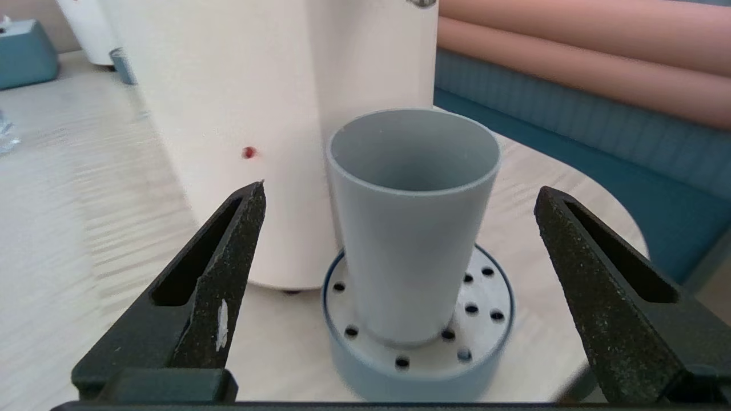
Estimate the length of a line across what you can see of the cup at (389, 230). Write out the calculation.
Physical span ≈ 13.1 cm
Edge pixels: (361, 322), (427, 109)
Span in pixels = √((427 − 361)² + (322 − 109)²) = 223 px
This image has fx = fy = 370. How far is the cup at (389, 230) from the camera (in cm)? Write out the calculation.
Depth = focal length × physical span ÷ span in pixels = 370 × 13.1 ÷ 223 = 21.7 cm
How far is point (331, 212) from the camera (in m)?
0.255
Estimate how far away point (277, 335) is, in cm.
28.3
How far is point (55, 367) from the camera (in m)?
0.273
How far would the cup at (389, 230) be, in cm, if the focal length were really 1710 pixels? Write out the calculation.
Depth = focal length × physical span ÷ span in pixels = 1710 × 13.1 ÷ 223 = 100.5 cm
